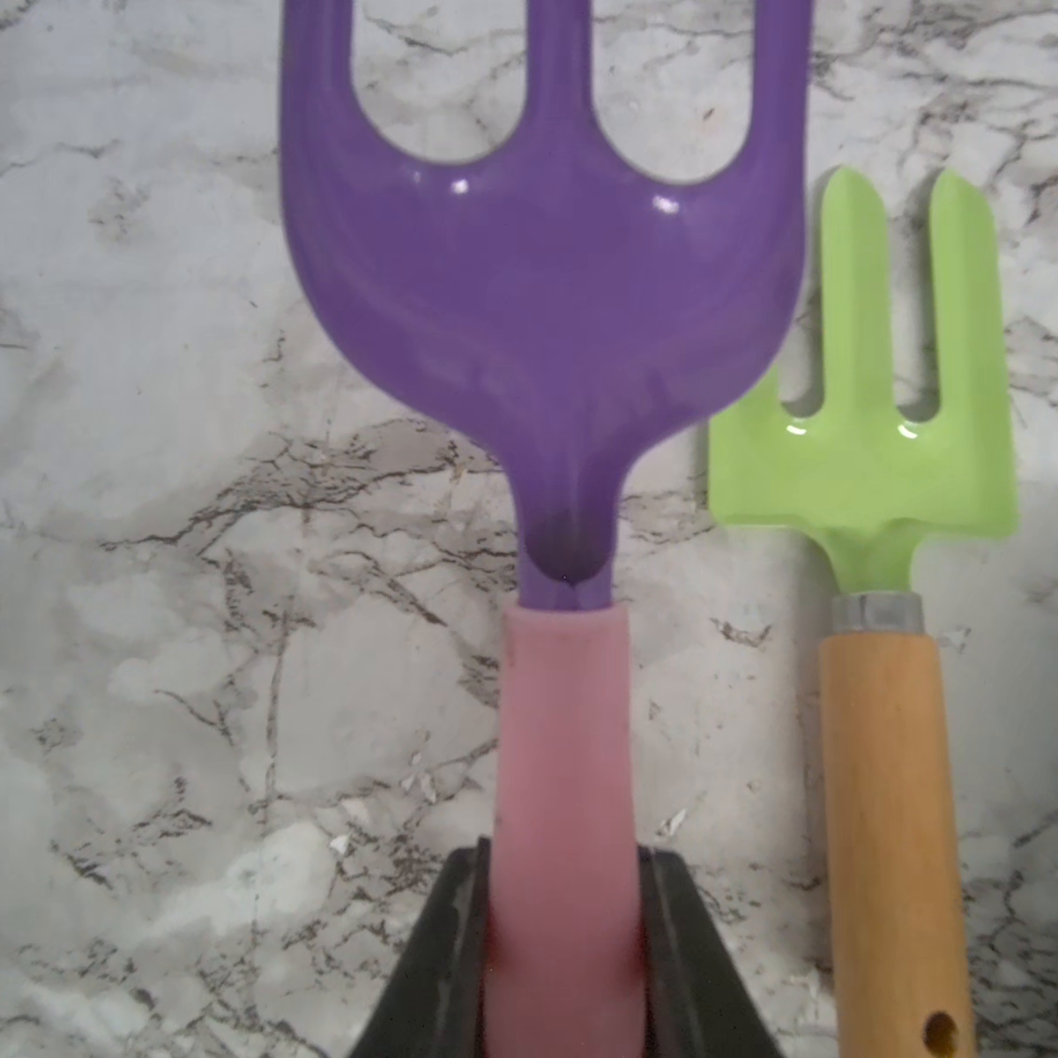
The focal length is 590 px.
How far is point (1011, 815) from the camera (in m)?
0.132
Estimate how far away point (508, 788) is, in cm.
7.3
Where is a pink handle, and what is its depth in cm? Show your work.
Pixel: (565, 957)
Edge pixels: (495, 831), (634, 831)
Apparent size = 634 − 495 = 139 px
Actual size ≈ 1.7 cm
Depth = focal length × actual size / apparent size = 590 × 1.7 / 139 = 7.2 cm
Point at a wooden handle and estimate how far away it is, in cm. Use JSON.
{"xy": [894, 875], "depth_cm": 10.9}
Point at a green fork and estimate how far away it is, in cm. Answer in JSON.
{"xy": [871, 479], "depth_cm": 13.8}
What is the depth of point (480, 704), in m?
0.135
